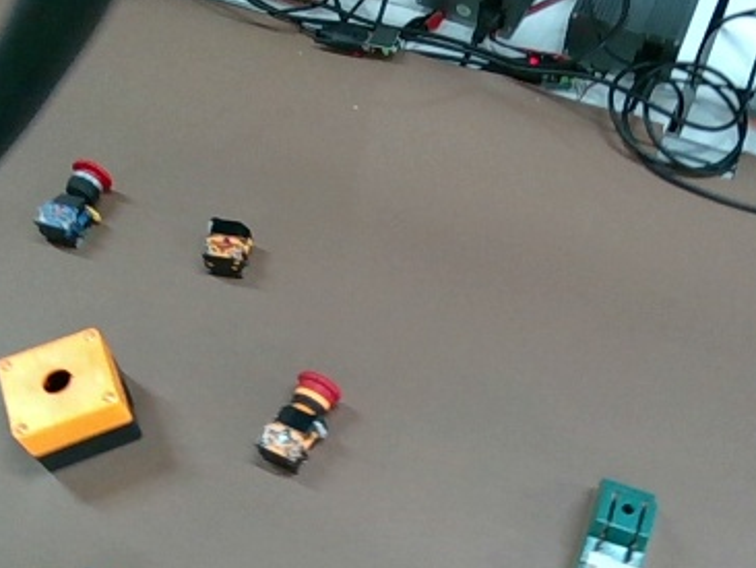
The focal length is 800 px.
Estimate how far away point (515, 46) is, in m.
0.892
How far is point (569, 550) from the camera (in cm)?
61.0
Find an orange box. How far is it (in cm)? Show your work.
Location: (63, 387)
Edge pixels: (45, 345), (86, 458)
Span in the image = √((86 − 45)² + (458 − 345)²) = 120 px
Actual span ≈ 9.2 cm
Distance = focal length × actual span ÷ span in the image = 800 × 9.2 ÷ 120 = 61.3 cm
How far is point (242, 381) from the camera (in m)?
0.675
